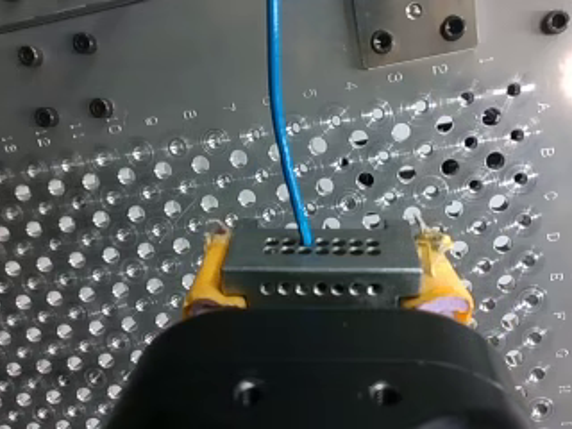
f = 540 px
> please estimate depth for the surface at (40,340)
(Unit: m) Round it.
0.33 m
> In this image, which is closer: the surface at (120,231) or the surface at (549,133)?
the surface at (549,133)
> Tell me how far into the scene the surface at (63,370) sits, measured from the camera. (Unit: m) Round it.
0.33 m
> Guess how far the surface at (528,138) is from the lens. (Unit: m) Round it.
0.26 m
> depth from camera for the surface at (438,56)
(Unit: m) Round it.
0.26 m
